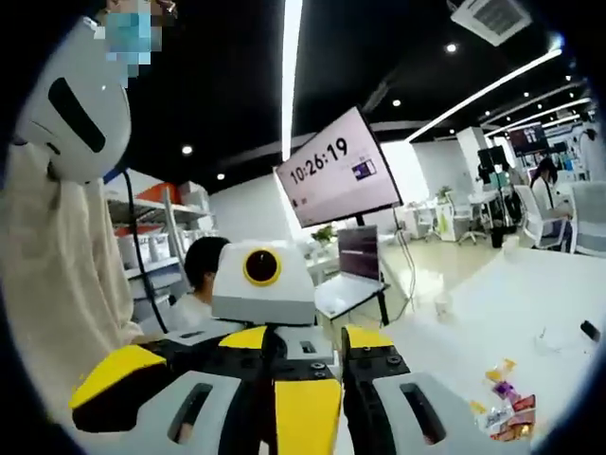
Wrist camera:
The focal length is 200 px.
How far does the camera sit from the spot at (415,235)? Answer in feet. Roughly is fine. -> 14
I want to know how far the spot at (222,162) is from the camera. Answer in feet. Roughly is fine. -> 11
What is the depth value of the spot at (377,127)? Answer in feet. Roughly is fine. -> 12
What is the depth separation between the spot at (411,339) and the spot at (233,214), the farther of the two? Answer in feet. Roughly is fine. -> 13
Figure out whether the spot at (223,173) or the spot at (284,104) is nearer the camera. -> spot at (284,104)
